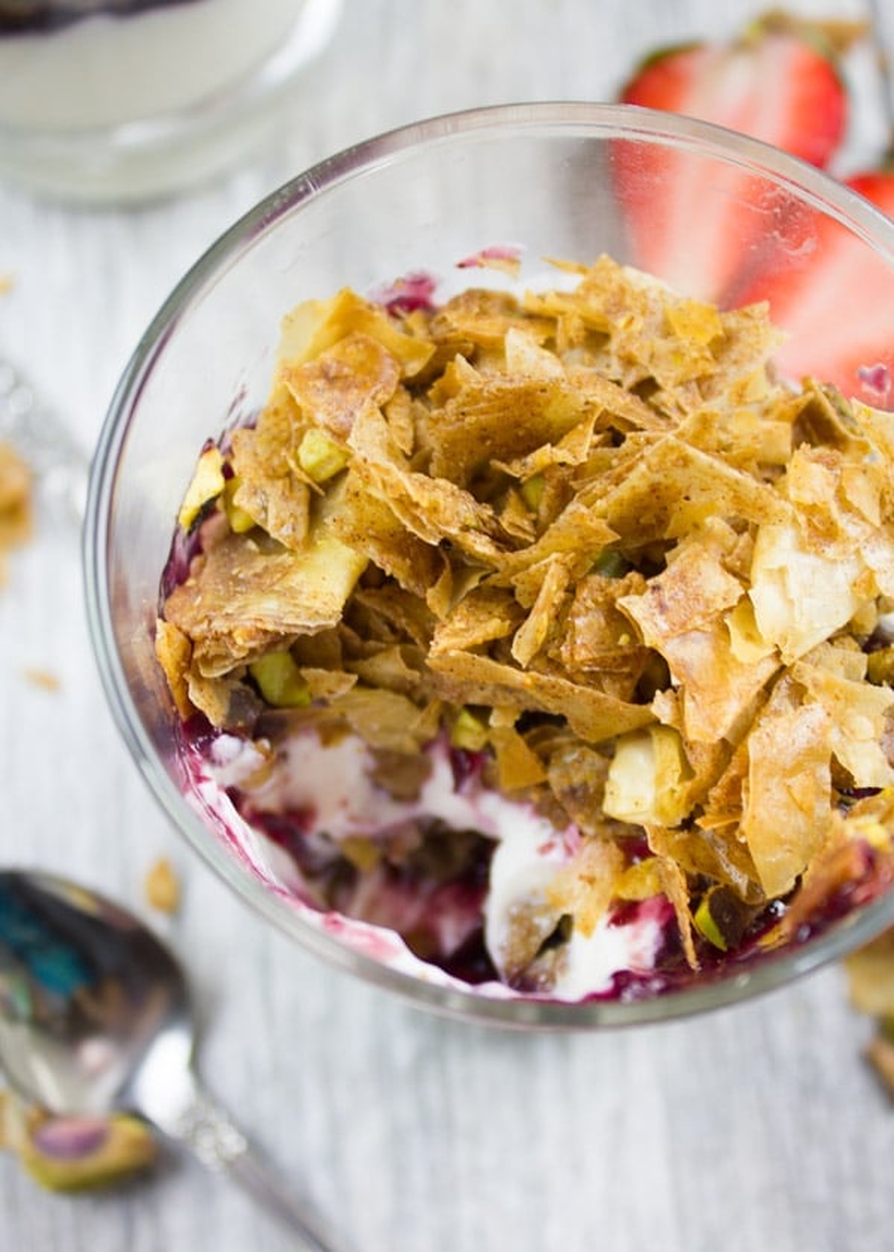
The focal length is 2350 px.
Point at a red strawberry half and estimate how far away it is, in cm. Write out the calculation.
Location: (741, 100)
Endpoints: (651, 270), (797, 23)
Apparent span = √((797 − 651)² + (270 − 23)²) = 287 px
Real span ≈ 3.6 cm
Distance = focal length × real span / apparent span = 2350 × 3.6 / 287 = 29.5 cm
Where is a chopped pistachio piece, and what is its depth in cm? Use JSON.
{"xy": [203, 486], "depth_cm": 21.1}
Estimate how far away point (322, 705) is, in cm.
21.3
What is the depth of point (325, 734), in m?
0.218
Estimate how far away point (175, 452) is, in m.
0.212
